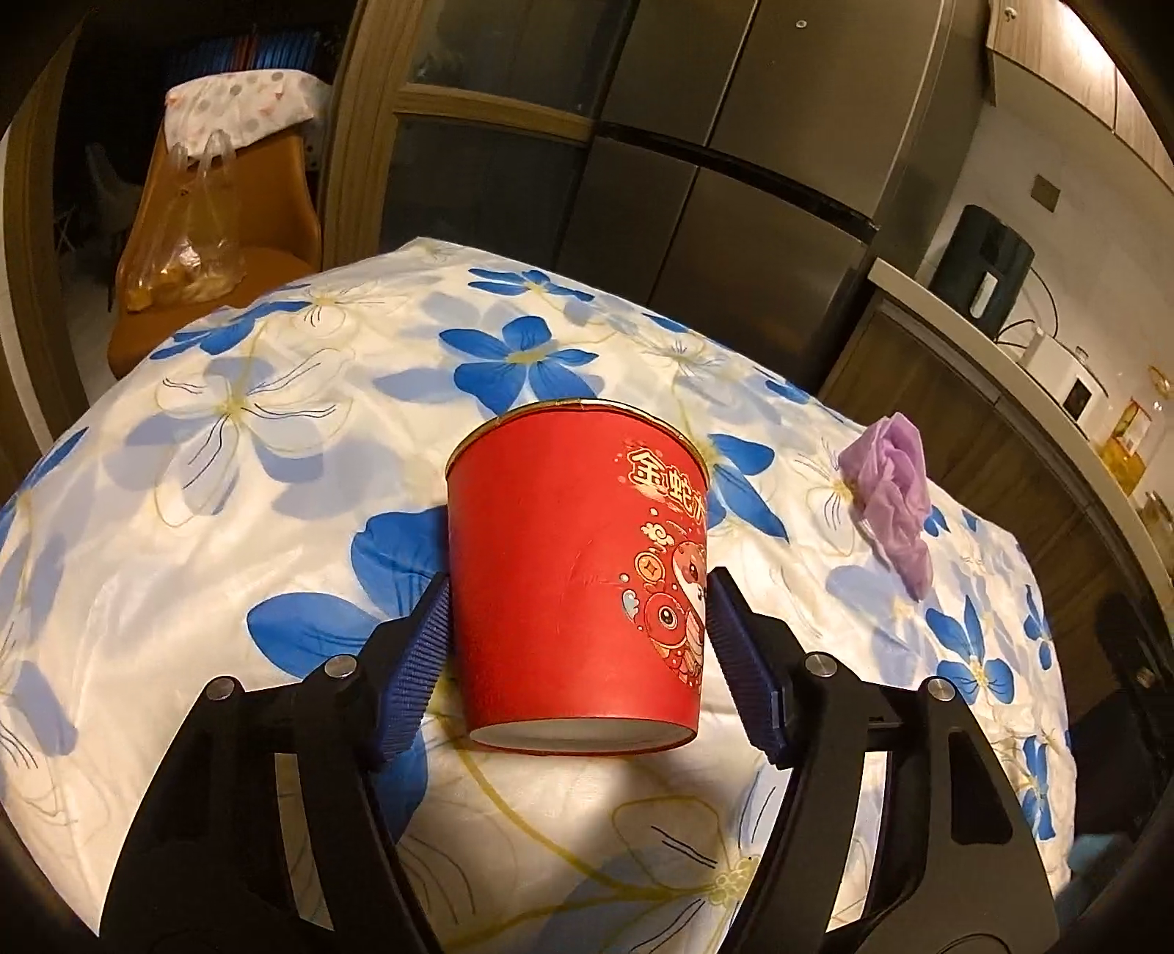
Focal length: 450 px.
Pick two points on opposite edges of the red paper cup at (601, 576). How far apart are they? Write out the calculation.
Physical span ≈ 6.2 cm
Opposite edges: (451, 576), (705, 576)
Span in the image = 705 - 451 = 254 px
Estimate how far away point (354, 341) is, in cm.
20.4
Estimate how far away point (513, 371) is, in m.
0.23
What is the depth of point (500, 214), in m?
0.99
